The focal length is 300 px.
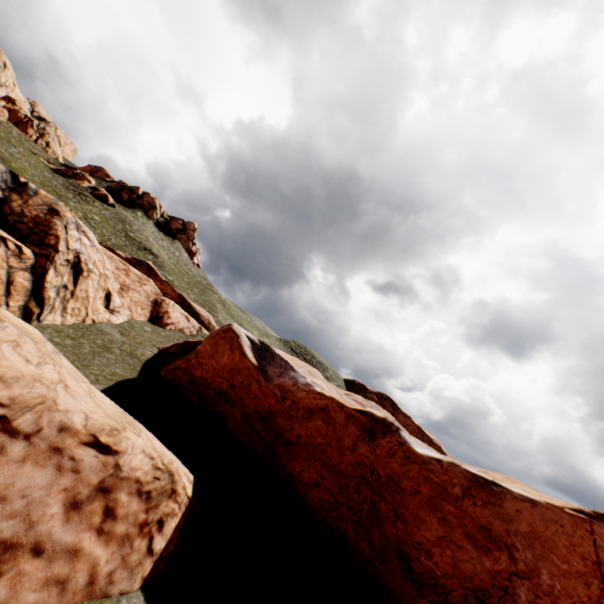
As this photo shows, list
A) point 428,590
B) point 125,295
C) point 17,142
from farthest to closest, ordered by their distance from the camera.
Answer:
point 17,142 → point 125,295 → point 428,590

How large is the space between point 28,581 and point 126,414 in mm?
5494

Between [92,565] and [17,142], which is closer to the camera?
[92,565]

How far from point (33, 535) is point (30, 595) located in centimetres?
110

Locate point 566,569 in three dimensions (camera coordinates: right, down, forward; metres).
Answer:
(9.79, 9.89, 11.16)

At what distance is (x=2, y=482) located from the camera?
6.98m

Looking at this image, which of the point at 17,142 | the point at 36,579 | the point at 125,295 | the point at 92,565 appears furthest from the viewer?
the point at 17,142

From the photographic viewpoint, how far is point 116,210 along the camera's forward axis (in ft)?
184

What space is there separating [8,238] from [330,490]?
20.7m

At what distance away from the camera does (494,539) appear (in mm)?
11406

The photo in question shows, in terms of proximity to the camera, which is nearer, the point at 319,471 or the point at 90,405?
the point at 90,405

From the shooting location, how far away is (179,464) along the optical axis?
1098 centimetres

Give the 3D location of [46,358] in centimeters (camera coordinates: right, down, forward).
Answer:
(-853, 188, 1009)

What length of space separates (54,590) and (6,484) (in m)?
2.64

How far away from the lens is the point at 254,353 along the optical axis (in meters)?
18.6

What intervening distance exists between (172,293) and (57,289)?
17.6 metres

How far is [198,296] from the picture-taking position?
49.5 meters

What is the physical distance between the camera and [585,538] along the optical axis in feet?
37.8

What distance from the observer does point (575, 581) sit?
438 inches

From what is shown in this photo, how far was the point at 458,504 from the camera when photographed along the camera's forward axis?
1209 cm

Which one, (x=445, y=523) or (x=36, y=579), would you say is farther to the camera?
(x=445, y=523)

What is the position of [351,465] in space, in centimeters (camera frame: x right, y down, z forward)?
(245, 809, 1493)

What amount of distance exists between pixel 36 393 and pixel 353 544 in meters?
15.0
